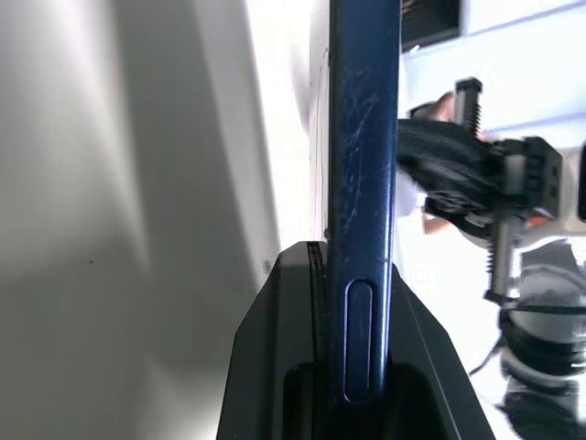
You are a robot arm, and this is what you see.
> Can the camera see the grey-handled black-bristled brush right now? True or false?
false
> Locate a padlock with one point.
I don't see any padlock in this image.
